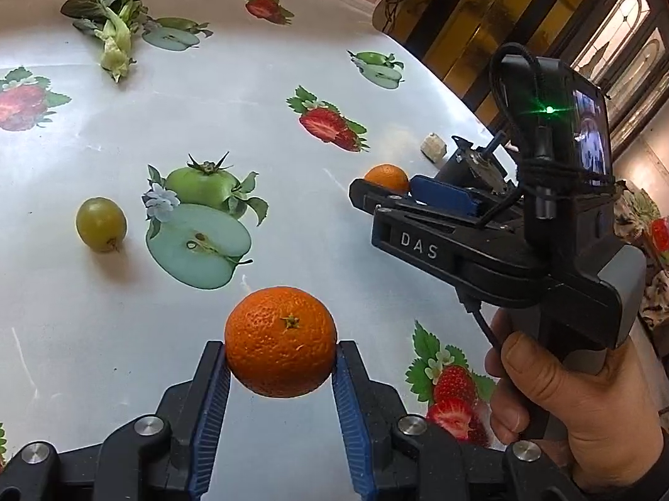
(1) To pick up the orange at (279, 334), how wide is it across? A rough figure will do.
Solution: 3 cm.
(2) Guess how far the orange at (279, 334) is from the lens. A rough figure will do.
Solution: 11 cm.
